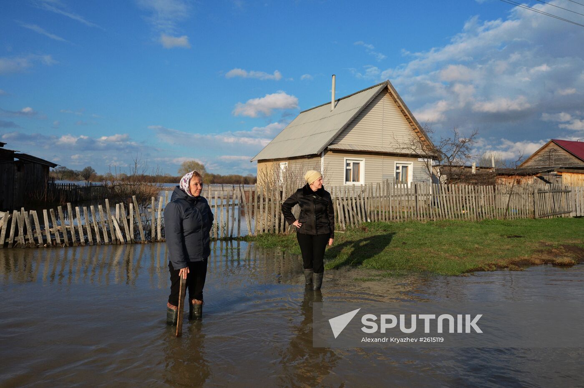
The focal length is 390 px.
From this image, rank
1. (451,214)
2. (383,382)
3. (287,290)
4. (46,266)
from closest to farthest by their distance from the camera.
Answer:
1. (383,382)
2. (287,290)
3. (46,266)
4. (451,214)

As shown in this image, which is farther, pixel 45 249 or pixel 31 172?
pixel 31 172

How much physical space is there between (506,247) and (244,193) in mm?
6999

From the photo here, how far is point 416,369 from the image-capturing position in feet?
12.0

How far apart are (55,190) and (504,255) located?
28.8 meters

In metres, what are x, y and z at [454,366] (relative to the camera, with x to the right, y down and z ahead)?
(1.55, 1.64, 3.71)

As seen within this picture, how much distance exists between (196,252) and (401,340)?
252 cm

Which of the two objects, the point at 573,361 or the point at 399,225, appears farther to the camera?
the point at 399,225

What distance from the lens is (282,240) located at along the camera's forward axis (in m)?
11.0

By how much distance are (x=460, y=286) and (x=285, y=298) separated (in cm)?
294

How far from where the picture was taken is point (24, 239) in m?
9.41

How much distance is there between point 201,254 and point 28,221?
23.2 ft

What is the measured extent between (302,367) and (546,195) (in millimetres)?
17853

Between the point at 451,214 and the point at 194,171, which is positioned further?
the point at 451,214

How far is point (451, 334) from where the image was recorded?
4.50 metres

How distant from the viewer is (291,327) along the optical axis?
4645 millimetres

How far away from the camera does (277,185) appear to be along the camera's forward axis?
13898mm

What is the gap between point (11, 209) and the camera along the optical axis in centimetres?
1952

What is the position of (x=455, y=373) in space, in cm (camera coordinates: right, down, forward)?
(149, 164, 356)

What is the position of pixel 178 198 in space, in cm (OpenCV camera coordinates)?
(-130, 6, 448)

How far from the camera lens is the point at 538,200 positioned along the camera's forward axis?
56.0ft

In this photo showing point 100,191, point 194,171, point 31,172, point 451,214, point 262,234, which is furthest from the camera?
point 100,191

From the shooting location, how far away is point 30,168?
1007 inches
